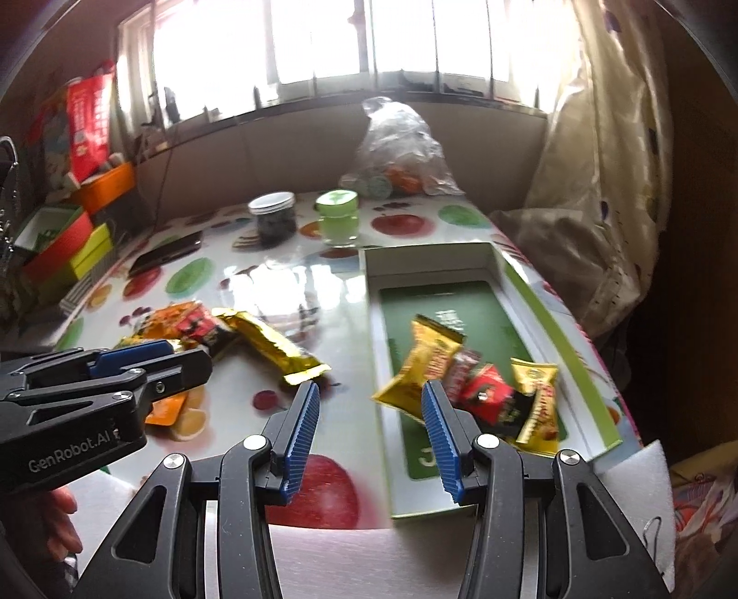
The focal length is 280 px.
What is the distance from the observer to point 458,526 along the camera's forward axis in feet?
0.39

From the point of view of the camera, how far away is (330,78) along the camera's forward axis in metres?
0.48

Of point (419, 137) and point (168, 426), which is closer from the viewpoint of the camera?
point (168, 426)

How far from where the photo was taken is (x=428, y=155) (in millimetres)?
424

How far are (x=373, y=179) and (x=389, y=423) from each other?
46.2cm

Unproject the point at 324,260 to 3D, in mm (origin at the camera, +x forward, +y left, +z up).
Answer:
(349, 54, 66)

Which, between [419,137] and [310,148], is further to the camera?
[310,148]

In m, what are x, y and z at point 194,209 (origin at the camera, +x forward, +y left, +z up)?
(0.600, 0.446, 0.267)

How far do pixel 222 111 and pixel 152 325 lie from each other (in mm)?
581

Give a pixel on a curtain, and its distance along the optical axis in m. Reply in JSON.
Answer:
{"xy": [595, 184], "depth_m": 0.433}

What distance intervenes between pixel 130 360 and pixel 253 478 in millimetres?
119

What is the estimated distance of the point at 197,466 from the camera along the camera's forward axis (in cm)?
6.6

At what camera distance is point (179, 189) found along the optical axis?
563 millimetres

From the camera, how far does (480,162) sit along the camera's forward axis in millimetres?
583

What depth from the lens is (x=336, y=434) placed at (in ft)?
0.59

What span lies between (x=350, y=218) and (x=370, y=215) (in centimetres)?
10.7

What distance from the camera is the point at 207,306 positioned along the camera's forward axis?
0.970 ft
